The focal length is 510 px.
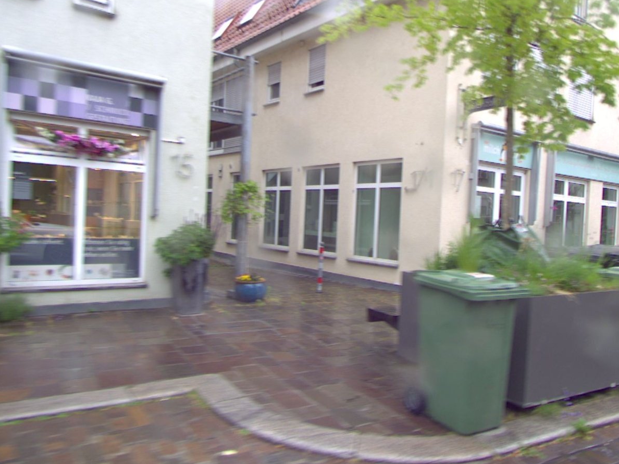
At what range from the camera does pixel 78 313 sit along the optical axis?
6.56m

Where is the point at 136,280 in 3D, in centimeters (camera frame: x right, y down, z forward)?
(-236, 64, 702)

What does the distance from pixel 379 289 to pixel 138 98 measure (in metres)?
5.74

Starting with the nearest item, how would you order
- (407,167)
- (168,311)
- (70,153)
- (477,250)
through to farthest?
(477,250), (70,153), (168,311), (407,167)

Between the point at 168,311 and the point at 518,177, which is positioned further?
the point at 518,177

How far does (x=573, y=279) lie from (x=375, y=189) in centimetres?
632

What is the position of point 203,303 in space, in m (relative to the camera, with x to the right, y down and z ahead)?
(-1.54, 1.01, 7.51)

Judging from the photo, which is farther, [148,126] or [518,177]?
[518,177]

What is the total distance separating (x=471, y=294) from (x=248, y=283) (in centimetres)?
511

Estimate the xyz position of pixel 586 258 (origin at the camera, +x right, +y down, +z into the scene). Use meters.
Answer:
(2.49, 0.23, 4.61)

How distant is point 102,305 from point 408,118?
623 centimetres

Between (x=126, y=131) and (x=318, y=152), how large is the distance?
222 inches

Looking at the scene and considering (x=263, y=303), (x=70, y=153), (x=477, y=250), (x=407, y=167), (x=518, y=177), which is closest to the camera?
(x=477, y=250)

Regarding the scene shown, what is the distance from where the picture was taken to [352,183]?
36.5 feet

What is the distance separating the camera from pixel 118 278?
693cm

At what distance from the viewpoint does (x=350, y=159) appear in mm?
11090

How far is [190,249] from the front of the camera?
22.1ft

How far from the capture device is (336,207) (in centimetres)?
1134

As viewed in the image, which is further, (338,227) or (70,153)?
(338,227)

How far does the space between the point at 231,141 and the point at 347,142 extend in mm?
5290

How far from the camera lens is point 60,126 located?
644cm

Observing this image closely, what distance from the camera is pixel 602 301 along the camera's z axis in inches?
176

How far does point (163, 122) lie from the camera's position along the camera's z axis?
7088 millimetres
